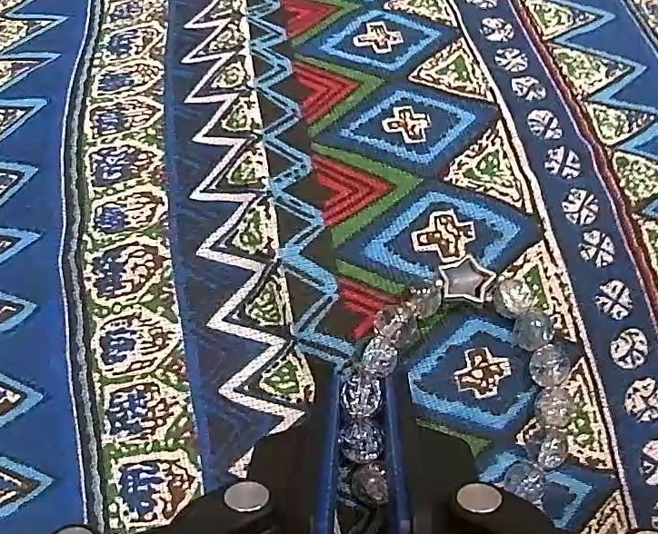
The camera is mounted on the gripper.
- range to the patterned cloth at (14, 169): 158 millimeters
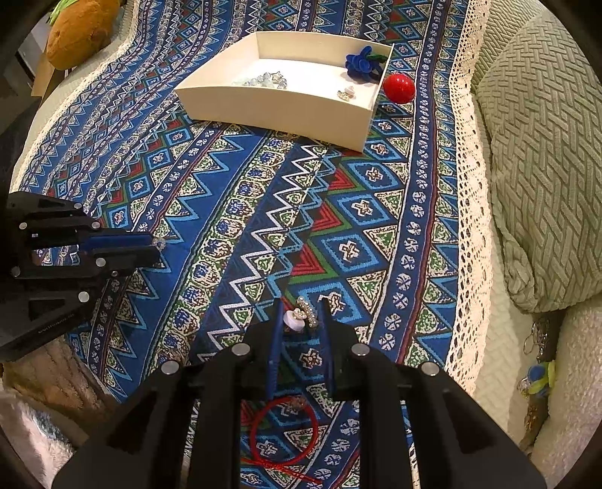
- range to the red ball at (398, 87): 167 millimeters
